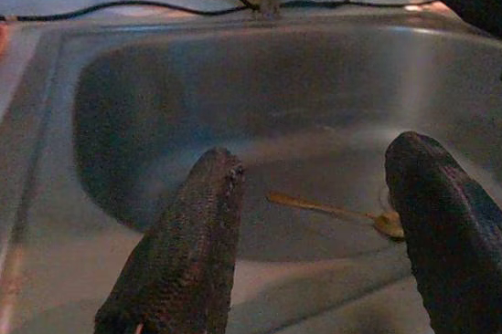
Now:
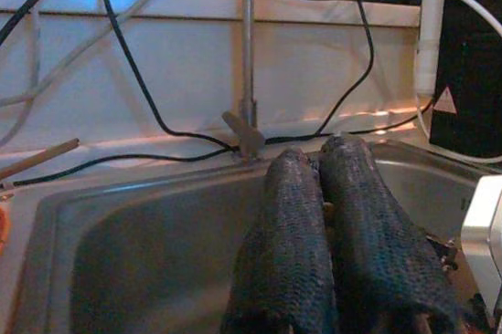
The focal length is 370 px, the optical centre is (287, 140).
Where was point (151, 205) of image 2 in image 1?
[162, 49]
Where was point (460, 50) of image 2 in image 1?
out of view
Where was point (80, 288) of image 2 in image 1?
[84, 104]
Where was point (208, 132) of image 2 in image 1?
out of view
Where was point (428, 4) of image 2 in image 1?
out of view
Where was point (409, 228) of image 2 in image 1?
on the gripper
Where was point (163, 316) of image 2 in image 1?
[176, 166]
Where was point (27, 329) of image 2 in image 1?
[24, 118]
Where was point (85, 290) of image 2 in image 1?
[90, 109]
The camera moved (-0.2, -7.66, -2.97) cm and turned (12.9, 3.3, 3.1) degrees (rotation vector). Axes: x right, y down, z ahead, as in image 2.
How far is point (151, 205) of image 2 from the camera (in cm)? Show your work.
Same point in image 1: (162, 49)
Lens distortion: small
Without the rotation = (162, 49) rotated by (-12.9, -3.3, -3.1) degrees = (139, 140)
Parallax in y = 140 - 205 = -65 px
Pixels from centre = 140 - 140 = 0 px
Depth = (focal length * move down - pixels from centre * move ahead) / parallax = (370 * (-7.66) - 0 * (-2.97)) / (-65) = (-2834.2 - 0) / (-65) = -2834.2 / (-65) = 43.6 cm
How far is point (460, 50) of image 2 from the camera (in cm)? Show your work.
Same point in image 1: out of view, so can't triangulate
Depth ≈ 55.5 cm
